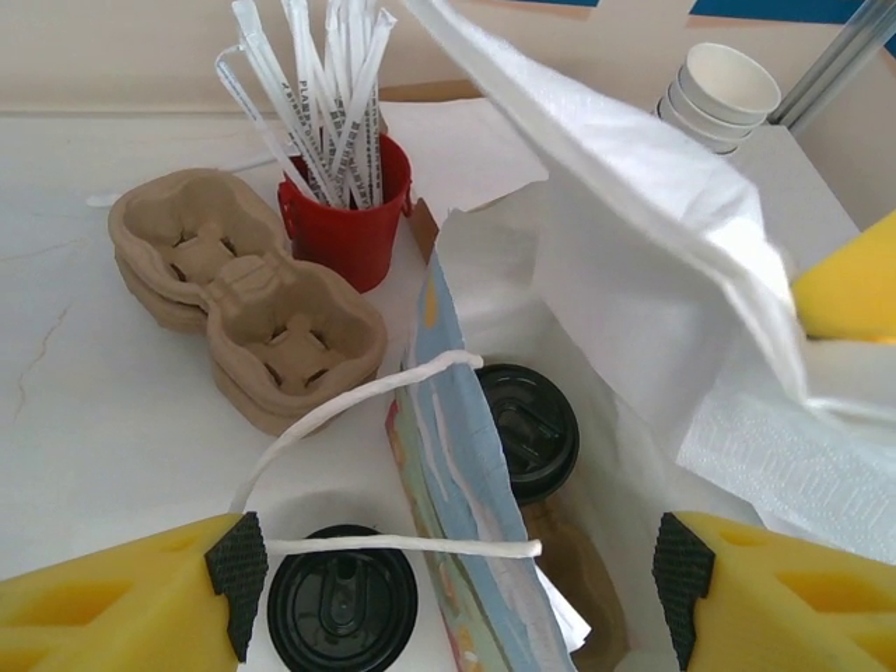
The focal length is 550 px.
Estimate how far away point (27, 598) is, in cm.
6.4
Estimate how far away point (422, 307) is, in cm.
24.8
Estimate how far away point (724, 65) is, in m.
0.478
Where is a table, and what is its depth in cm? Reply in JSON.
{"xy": [84, 420], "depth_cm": 40.1}
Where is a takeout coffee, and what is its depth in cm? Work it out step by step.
Position in the image: (525, 427)
Endpoints: (516, 364), (555, 491)
Size in the image = sqrt((555 - 516)^2 + (491 - 364)^2) = 133 px
Real size ≈ 8.3 cm
Depth = focal length * real size / size in the image = 550 * 8.3 / 133 = 34.3 cm
